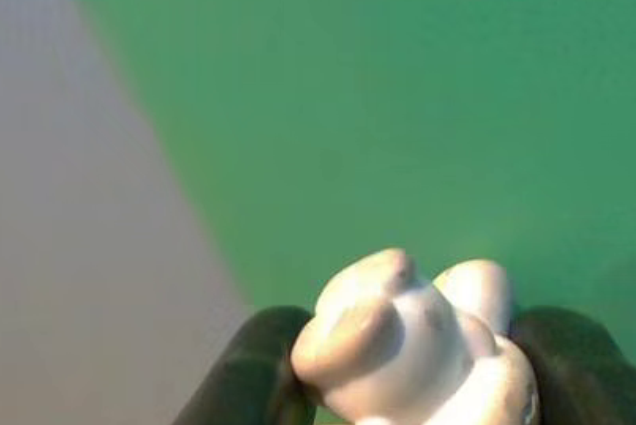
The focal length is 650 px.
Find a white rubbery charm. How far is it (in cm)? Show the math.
Pixel: (406, 354)
Endpoints: (330, 410), (537, 410)
Size in the image = 537 − 330 = 207 px
Real size ≈ 2.6 cm
Depth = focal length × real size ÷ size in the image = 650 × 2.6 ÷ 207 = 8.2 cm
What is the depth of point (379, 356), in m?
0.08
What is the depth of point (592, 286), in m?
0.09
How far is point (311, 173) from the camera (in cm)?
10.7
